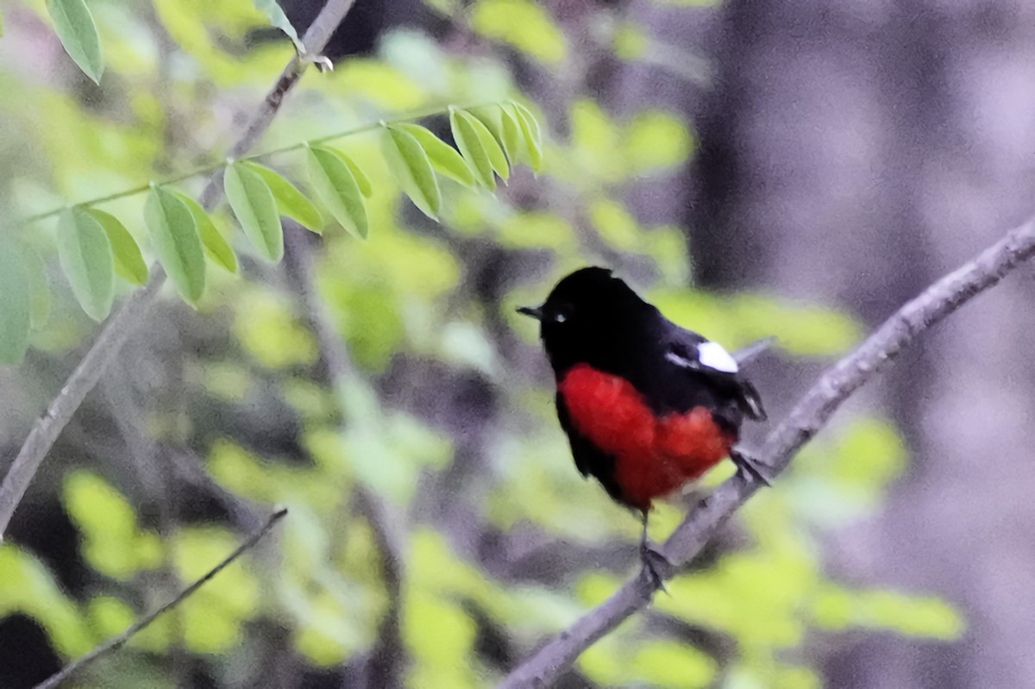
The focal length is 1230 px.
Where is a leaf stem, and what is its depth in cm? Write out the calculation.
Position in the image: (258, 155)
Edge pixels: (21, 222), (493, 102)
Span in pixels = √((493 − 21)² + (222 − 102)²) = 487 px
Real span ≈ 11.8 cm
Depth = focal length × real span / span in pixels = 1230 × 11.8 / 487 = 29.8 cm
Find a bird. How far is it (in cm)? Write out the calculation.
Position in the image: (642, 393)
Edge pixels: (564, 278), (698, 477)
Span in pixels = √((698 − 564)² + (477 − 278)²) = 240 px
Real span ≈ 7.1 cm
Depth = focal length × real span / span in pixels = 1230 × 7.1 / 240 = 36.4 cm
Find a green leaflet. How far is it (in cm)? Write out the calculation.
Position in the image: (176, 242)
Edge pixels: (155, 186), (197, 301)
Span in pixels = √((197 − 155)² + (301 − 186)²) = 122 px
Real span ≈ 2.8 cm
Depth = focal length × real span / span in pixels = 1230 × 2.8 / 122 = 28.2 cm
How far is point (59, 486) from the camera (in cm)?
39.6
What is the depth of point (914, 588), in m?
0.392
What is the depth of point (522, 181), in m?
0.415
